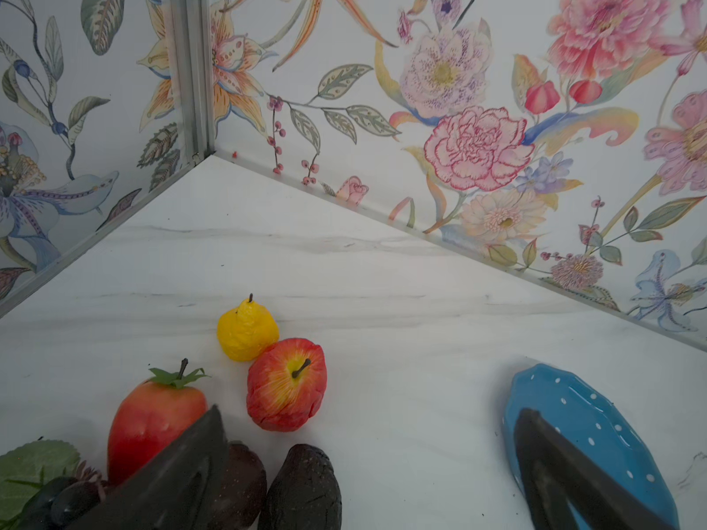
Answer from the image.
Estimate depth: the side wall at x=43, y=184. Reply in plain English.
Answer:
It's 32.9 cm away.
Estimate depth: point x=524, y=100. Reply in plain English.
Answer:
It's 39.3 cm away.
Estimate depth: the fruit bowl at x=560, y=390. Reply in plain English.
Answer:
It's 37.0 cm away.
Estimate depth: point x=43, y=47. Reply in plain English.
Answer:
It's 28.4 cm away.
